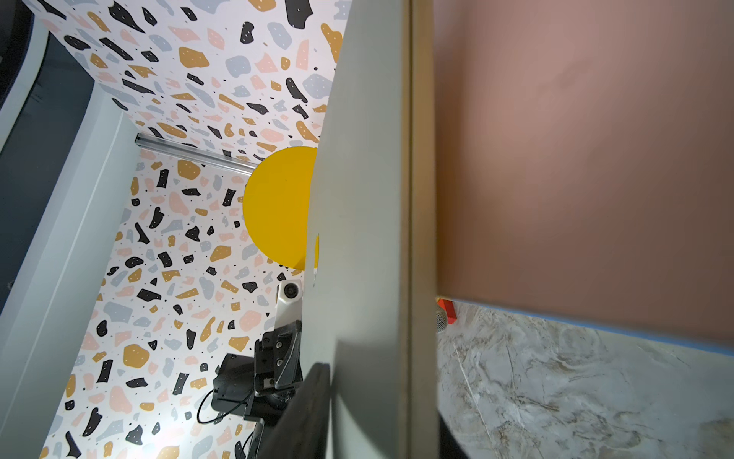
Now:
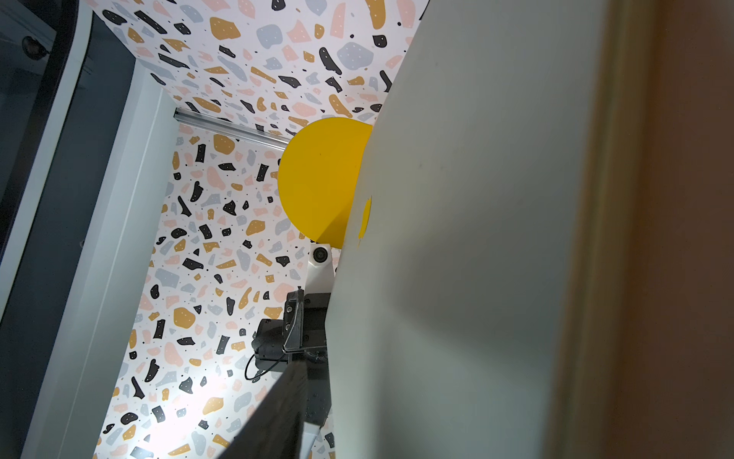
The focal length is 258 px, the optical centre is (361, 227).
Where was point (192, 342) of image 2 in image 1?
[144, 383]
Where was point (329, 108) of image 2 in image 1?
[296, 133]
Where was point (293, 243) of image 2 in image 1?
[261, 267]
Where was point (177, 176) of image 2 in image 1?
[135, 202]
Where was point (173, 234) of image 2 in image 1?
[128, 263]
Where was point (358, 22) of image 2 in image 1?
[321, 57]
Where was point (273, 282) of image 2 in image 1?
[239, 310]
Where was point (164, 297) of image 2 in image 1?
[113, 334]
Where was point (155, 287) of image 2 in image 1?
[102, 323]
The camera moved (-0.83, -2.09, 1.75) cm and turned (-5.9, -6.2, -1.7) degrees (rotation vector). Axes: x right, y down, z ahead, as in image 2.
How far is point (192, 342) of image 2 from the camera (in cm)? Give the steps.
Match in image 1: (144, 383)
Lens distortion: small, but non-square pixels can throw off triangulation
Depth by eye ≈ 76.0 cm
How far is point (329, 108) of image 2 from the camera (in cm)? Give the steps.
Match in image 1: (296, 133)
Lens distortion: small
Without the rotation = (296, 133) rotated by (5.9, 6.2, 1.7) degrees = (326, 102)
Disparity in y = 102 - 108 = -6 px, too small to triangulate
Depth by eye ≈ 55.8 cm
